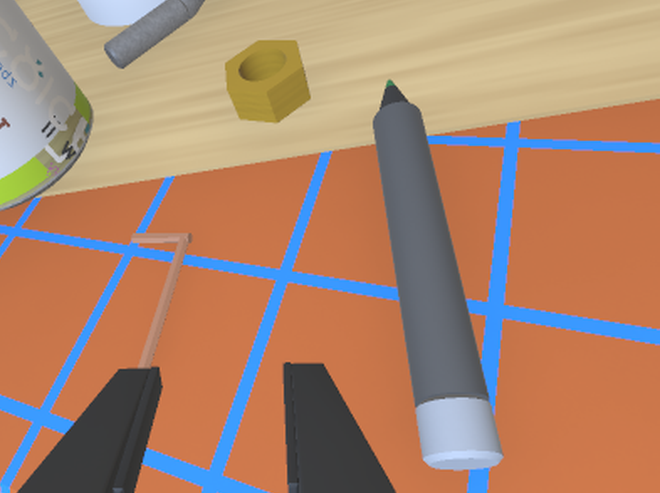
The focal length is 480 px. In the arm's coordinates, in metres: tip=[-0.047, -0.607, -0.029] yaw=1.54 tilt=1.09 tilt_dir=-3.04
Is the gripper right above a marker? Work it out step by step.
Marker: pixel (432, 297)
Spot straight below the gripper: (270, 419)
Error right in the image: about 0.038 m
Error up in the image: about 0.017 m
Image right, in the arm's axes = (cos(yaw), sin(yaw)) = (cos(1.54), sin(1.54)) = (0.031, 1.000)
Image up, in the arm's axes = (-sin(yaw), cos(yaw)) = (-1.000, 0.031)
Move = error right * image right + error up * image up = 0.038 * (0.031, 1.000) + 0.017 * (-1.000, 0.031) = (-0.016, 0.039) m
Target = tip + move = (-0.047, -0.607) + (-0.016, 0.039) = (-0.063, -0.568) m
Distance to move = sqrt((-0.016)^2 + 0.039^2) = 0.042 m
Lined up (within 0.02 m)? 0.042 >= 0.02, so no
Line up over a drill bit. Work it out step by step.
Drill bit: pixel (178, 9)
Spot straight below the gripper: (270, 419)
Error right in the image: about -0.034 m
Error up in the image: about 0.172 m
Image right, in the arm's axes = (cos(yaw), sin(yaw)) = (cos(1.54), sin(1.54)) = (0.031, 1.000)
Image up, in the arm's axes = (-sin(yaw), cos(yaw)) = (-1.000, 0.031)
Move = error right * image right + error up * image up = -0.034 * (0.031, 1.000) + 0.172 * (-1.000, 0.031) = (-0.173, -0.029) m
Target = tip + move = (-0.047, -0.607) + (-0.173, -0.029) = (-0.220, -0.636) m
Distance to move = sqrt((-0.173)^2 + (-0.029)^2) = 0.175 m
Already lined up (within 0.02 m)? 0.175 >= 0.02, so no
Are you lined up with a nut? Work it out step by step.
Nut: pixel (272, 91)
Spot straight below the gripper: (270, 419)
Error right in the image: about 0.007 m
Error up in the image: about 0.096 m
Image right, in the arm's axes = (cos(yaw), sin(yaw)) = (cos(1.54), sin(1.54)) = (0.031, 1.000)
Image up, in the arm's axes = (-sin(yaw), cos(yaw)) = (-1.000, 0.031)
Move = error right * image right + error up * image up = 0.007 * (0.031, 1.000) + 0.096 * (-1.000, 0.031) = (-0.096, 0.010) m
Target = tip + move = (-0.047, -0.607) + (-0.096, 0.010) = (-0.143, -0.597) m
Distance to move = sqrt((-0.096)^2 + 0.010^2) = 0.097 m
Lined up (within 0.02 m)? 0.097 >= 0.02, so no
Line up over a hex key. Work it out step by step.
Hex key: pixel (167, 287)
Spot straight below the gripper: (270, 419)
Error right in the image: about -0.029 m
Error up in the image: about 0.037 m
Image right, in the arm's axes = (cos(yaw), sin(yaw)) = (cos(1.54), sin(1.54)) = (0.031, 1.000)
Image up, in the arm's axes = (-sin(yaw), cos(yaw)) = (-1.000, 0.031)
Move = error right * image right + error up * image up = -0.029 * (0.031, 1.000) + 0.037 * (-1.000, 0.031) = (-0.038, -0.028) m
Target = tip + move = (-0.047, -0.607) + (-0.038, -0.028) = (-0.085, -0.635) m
Distance to move = sqrt((-0.038)^2 + (-0.028)^2) = 0.047 m
Already lined up (within 0.02 m)? 0.047 >= 0.02, so no
